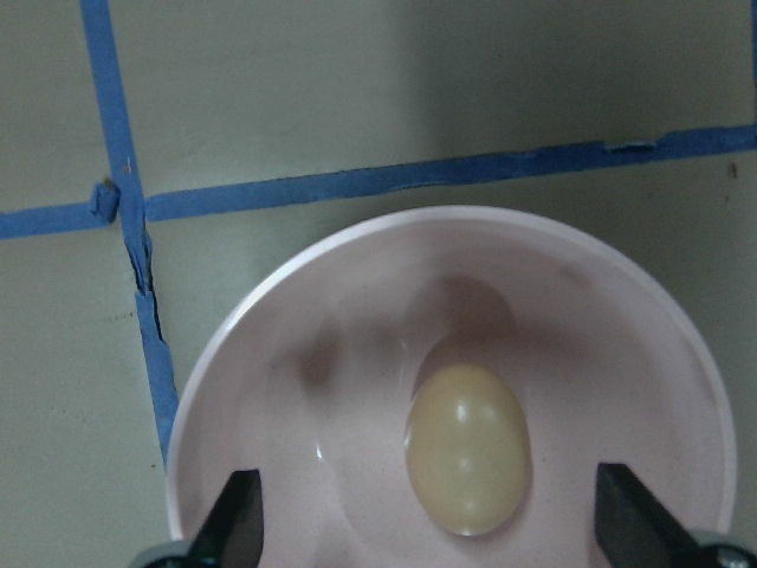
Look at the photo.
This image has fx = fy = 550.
As the crow flies, the egg at column 466, row 432 to the pink bowl at column 303, row 383 is 6.1 cm.
Edge to edge, the egg spans 4.2 cm.
